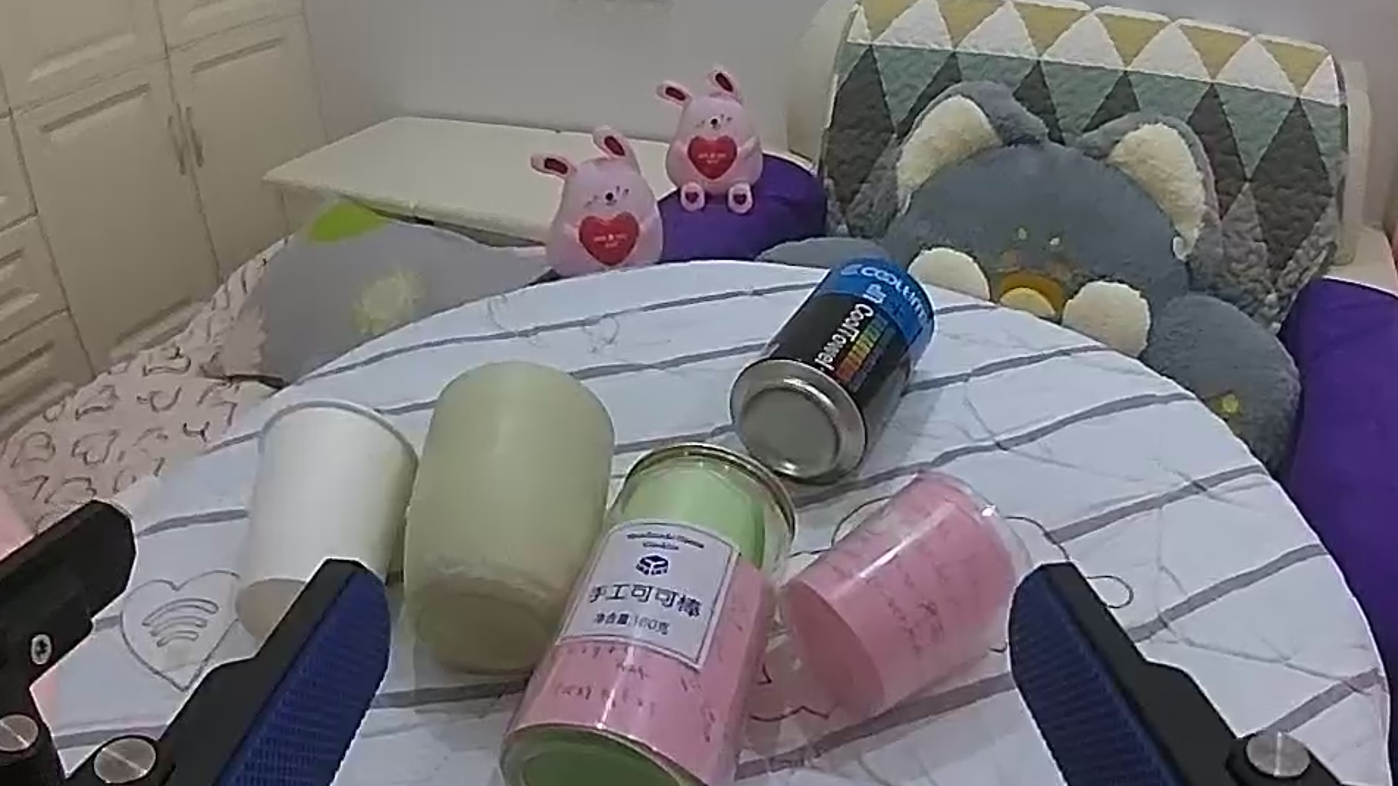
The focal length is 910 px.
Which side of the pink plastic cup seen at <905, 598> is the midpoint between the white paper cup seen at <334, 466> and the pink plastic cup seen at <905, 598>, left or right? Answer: left
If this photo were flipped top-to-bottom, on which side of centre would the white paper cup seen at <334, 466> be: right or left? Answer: left
